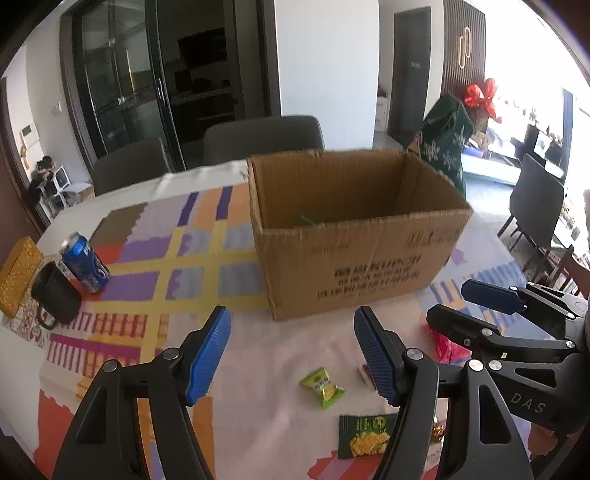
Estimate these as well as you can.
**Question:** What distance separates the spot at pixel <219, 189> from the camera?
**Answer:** 20.2 in

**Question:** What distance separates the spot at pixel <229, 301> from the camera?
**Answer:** 11.8 in

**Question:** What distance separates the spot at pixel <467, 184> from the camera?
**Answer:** 75.8 in

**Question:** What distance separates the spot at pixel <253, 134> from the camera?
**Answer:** 24.2 in

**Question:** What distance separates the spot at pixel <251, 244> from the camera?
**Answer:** 14.7 in

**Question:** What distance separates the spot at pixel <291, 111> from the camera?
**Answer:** 45.9 in

